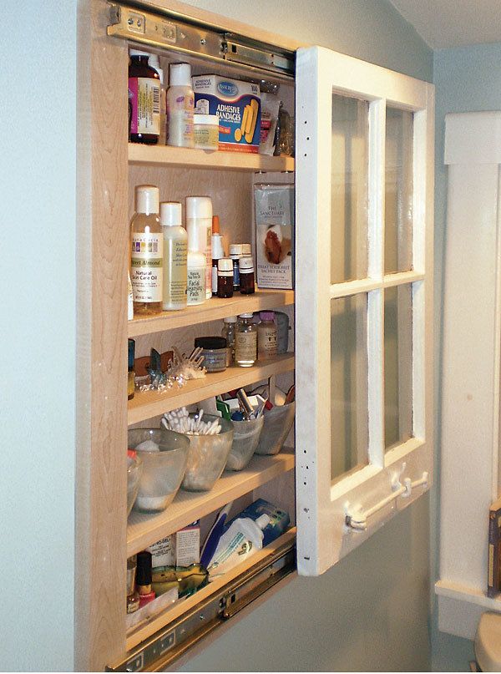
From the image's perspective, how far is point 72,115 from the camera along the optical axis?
107 centimetres

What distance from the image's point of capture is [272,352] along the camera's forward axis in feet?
5.39

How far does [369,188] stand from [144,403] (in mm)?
687

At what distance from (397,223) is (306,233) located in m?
0.47

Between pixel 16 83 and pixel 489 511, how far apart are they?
1741 millimetres

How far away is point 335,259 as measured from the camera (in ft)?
4.94

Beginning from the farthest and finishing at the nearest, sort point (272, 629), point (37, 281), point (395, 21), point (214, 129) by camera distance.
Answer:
point (395, 21), point (272, 629), point (214, 129), point (37, 281)

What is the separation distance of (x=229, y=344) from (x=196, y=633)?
537 mm

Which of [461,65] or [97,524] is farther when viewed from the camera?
[461,65]

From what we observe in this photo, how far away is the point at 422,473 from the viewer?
188cm

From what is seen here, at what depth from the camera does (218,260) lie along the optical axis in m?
1.49

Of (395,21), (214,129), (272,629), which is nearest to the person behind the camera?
(214,129)

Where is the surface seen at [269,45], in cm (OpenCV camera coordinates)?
(3, -51, 142)

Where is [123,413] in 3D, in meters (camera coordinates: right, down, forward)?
(-0.18, 0.11, 1.15)

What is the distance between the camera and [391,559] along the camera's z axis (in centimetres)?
219

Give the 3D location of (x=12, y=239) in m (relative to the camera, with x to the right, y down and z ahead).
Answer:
(-0.32, -0.13, 1.08)

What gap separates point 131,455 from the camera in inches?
48.4

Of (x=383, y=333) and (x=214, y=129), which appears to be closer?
(x=214, y=129)

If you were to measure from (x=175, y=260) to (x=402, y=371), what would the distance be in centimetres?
77

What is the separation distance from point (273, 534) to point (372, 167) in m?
0.76

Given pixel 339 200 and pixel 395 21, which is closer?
pixel 339 200

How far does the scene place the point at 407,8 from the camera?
6.58ft

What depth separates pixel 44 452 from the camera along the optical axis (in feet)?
3.67
